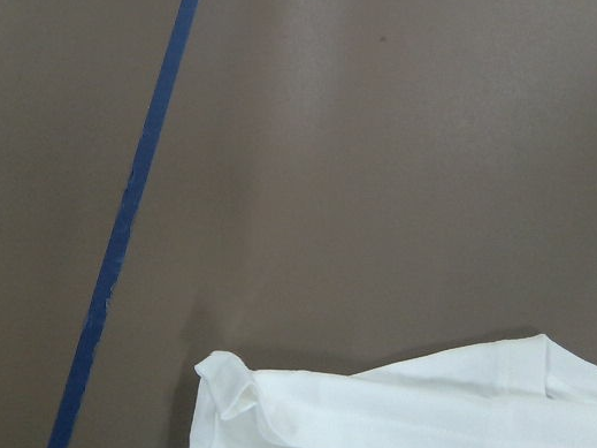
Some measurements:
depth at the spot at pixel (122, 70): 30.5cm
distance from camera to the spot at pixel (76, 177): 28.7cm
camera range to the spot at pixel (119, 428): 26.3cm
distance from camera to the spot at pixel (96, 357): 26.8cm
closer to viewer the spot at pixel (94, 177) vs the spot at pixel (564, 90): the spot at pixel (94, 177)
distance camera to the spot at pixel (283, 2): 32.8cm
